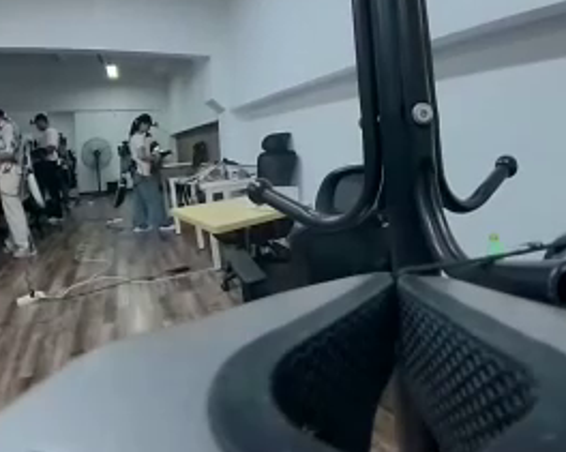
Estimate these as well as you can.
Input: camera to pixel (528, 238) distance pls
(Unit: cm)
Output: 99.9cm
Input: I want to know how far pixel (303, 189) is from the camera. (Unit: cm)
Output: 258.2cm
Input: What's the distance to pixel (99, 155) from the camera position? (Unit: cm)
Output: 466.2cm
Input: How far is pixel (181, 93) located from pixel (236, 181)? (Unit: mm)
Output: 2292mm
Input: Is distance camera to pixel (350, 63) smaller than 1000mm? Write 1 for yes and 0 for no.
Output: 0
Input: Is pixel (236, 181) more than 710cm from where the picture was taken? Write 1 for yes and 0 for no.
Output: 0
